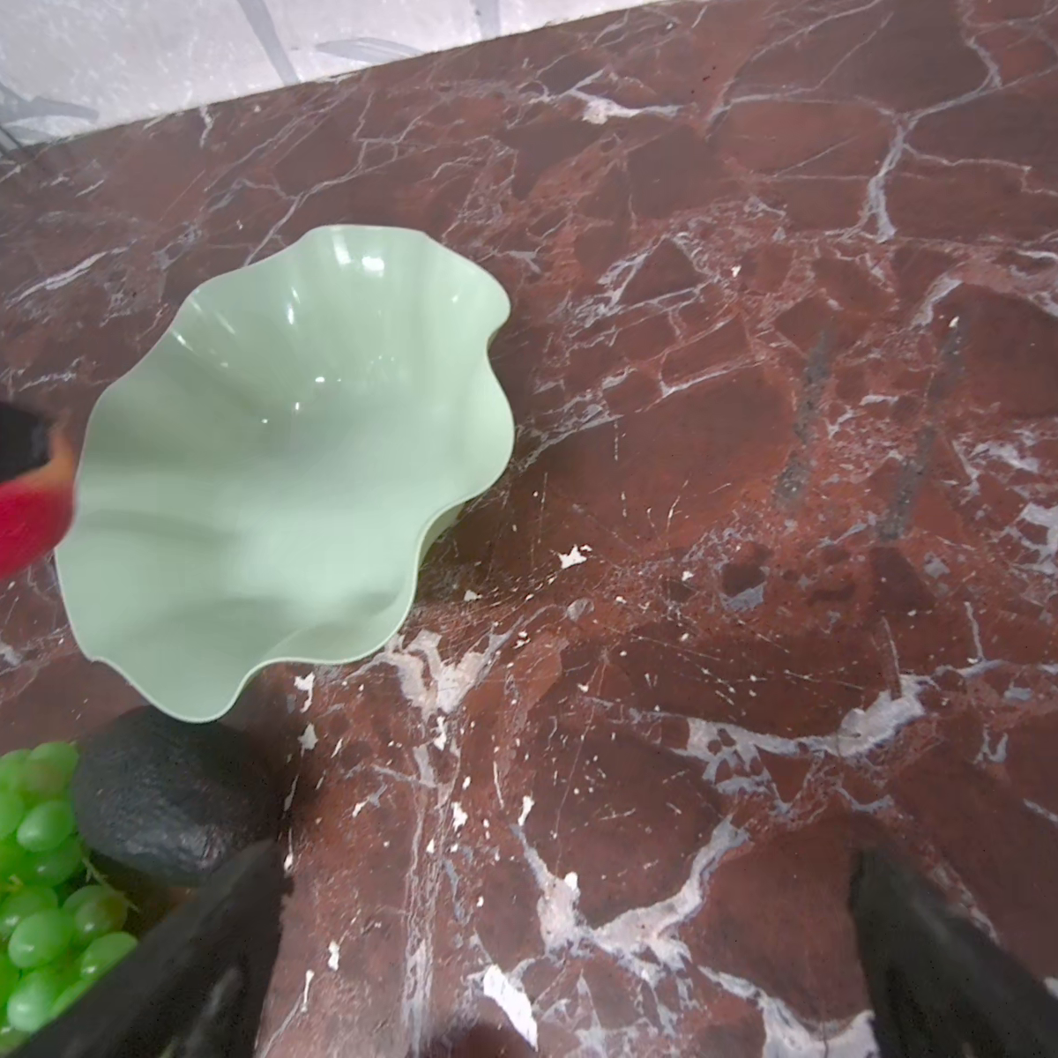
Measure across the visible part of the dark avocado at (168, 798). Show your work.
Actual size: about 8.2 cm
Opposite edges: (73, 777), (280, 824)
Size in pixels = sqrt((280 - 73)^2 + (824 - 777)^2) = 212 px
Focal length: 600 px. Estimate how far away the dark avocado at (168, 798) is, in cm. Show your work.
Depth = focal length * actual size / size in pixels = 600 * 8.2 / 212 = 23.2 cm
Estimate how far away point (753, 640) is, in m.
0.236
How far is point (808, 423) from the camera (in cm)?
26.5
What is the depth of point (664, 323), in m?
0.307
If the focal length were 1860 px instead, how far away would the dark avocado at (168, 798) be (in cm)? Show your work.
Depth = focal length * actual size / size in pixels = 1860 * 8.2 / 212 = 71.9 cm
